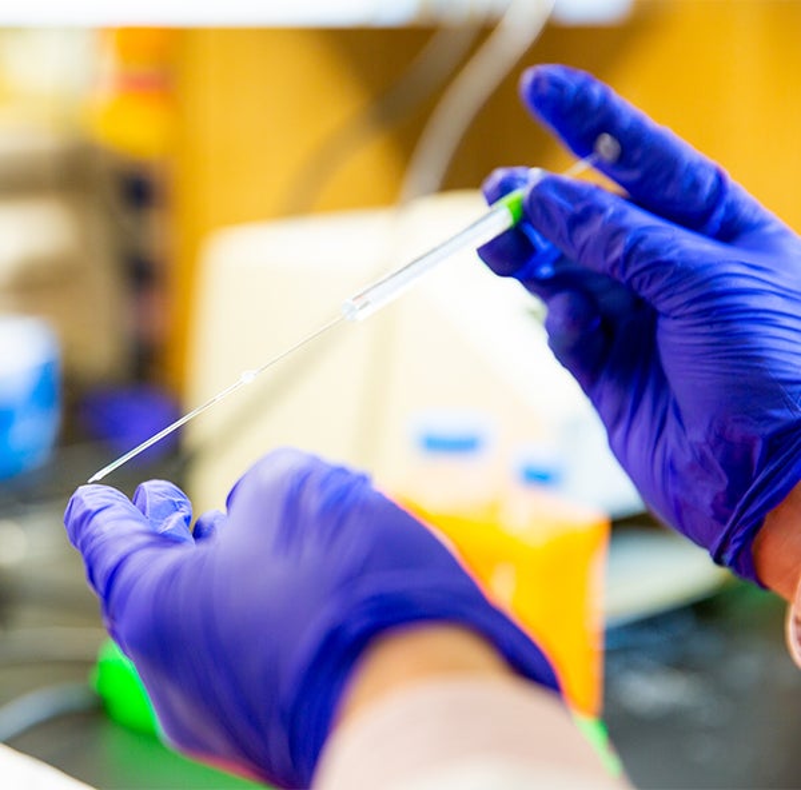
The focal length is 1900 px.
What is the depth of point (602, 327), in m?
0.669
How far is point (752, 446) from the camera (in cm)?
62.4
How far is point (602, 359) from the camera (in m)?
0.670
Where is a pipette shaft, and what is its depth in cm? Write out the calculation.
Pixel: (393, 287)
Endpoints: (92, 479), (617, 143)
Apparent size = sqrt((617 - 92)**2 + (479 - 143)**2) = 623 px
True size ~ 20.0 cm
Depth = focal length * true size / apparent size = 1900 * 20.0 / 623 = 61.0 cm
